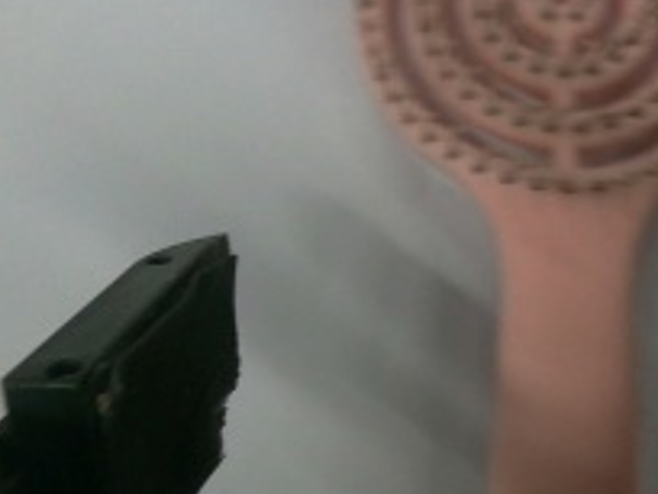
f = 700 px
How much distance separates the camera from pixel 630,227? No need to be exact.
About 11 cm
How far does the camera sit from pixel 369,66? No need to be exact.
About 13 cm
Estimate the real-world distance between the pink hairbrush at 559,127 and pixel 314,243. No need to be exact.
About 5 cm
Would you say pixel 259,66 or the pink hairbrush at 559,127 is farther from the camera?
Pixel 259,66
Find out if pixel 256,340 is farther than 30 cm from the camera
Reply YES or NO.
NO
